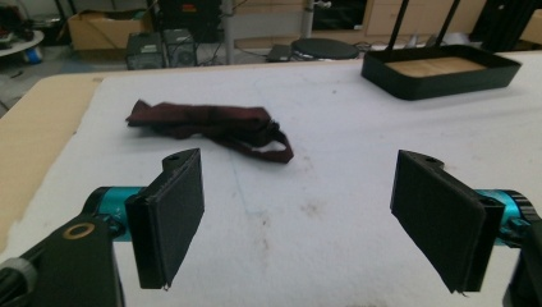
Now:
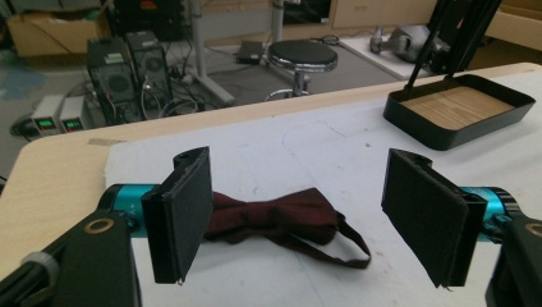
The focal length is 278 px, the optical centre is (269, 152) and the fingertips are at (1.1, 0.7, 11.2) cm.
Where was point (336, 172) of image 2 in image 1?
[294, 105]
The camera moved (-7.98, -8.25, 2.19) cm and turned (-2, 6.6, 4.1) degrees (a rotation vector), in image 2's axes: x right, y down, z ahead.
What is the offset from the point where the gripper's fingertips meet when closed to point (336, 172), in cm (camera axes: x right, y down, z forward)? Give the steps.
Same point in image 1: (294, 105)
Lens distortion: small
With the camera's turn undone = (294, 105) rotated by (2, -6.6, -4.1) degrees = (258, 95)
Parallax in x = 258 − 336 = -78 px
Pixels from centre = 258 − 269 = -11 px
Depth = (focal length × move right − pixels from centre × move ahead) ÷ parallax = (278 × (-7.98) − (-11) × 2.19) ÷ (-78) = (-2218.44 − (-24.09)) ÷ (-78) = -2194.35 ÷ (-78) = 28.1 cm
Right of the camera = (x − centre x) × depth ÷ focal length = (336 − 269) × 28.1 ÷ 278 = 6.8 cm
Down from the camera = (y − centre y) × depth ÷ focal length = (172 − 152) × 28.1 ÷ 278 = 2.0 cm
From the fingertips = (right, down, depth) − fingertips = (6.8, 2.0, 28.1) − (1.1, 0.7, 11.2) = (5.7, 1.3, 16.9) cm
Is that point where the fingertips would close? no
